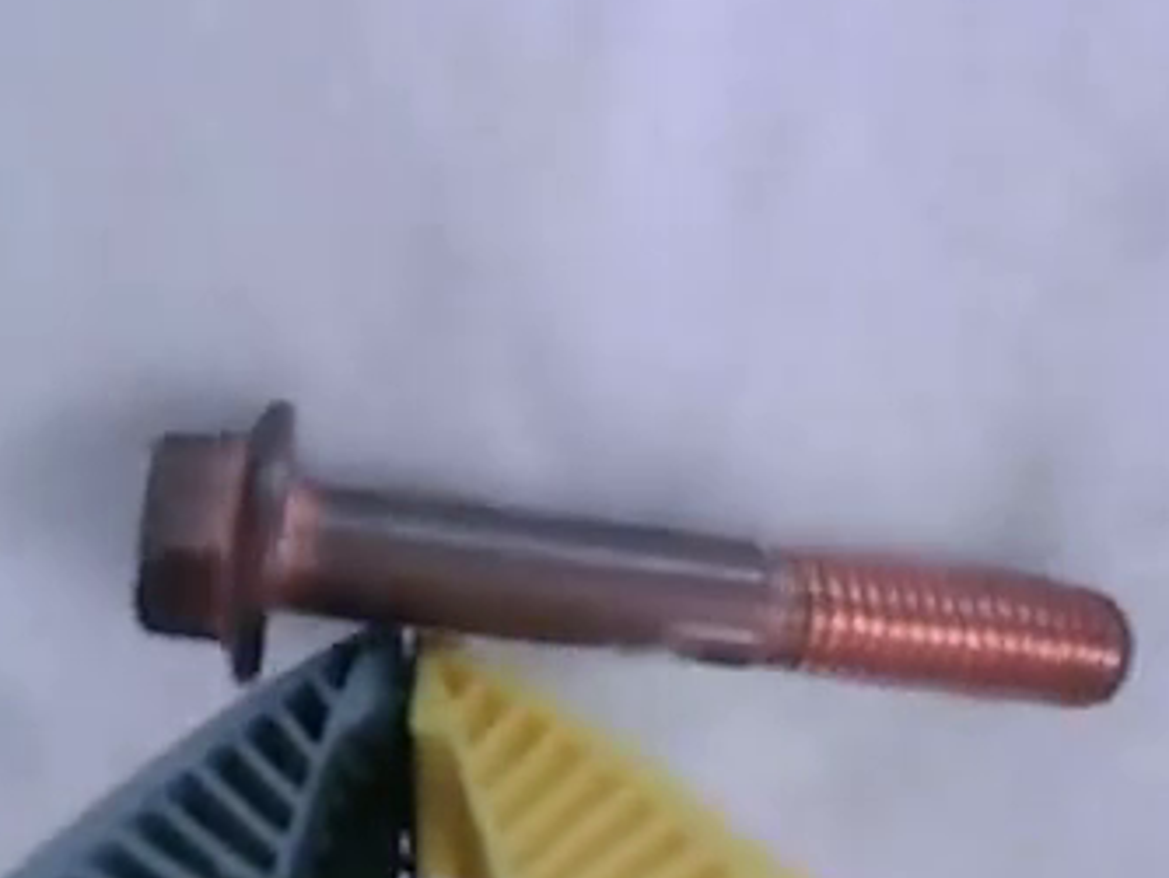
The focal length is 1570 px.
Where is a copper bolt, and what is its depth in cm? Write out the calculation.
Position in the image: (540, 564)
Edge pixels: (140, 536), (990, 565)
Size in pixels = √((990 - 140)² + (565 - 536)²) = 850 px
Actual size ≈ 6.7 cm
Distance = focal length · actual size / size in pixels = 1570 · 6.7 / 850 = 12.4 cm
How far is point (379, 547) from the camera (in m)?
0.12
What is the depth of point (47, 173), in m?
0.12
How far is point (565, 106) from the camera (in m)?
0.12
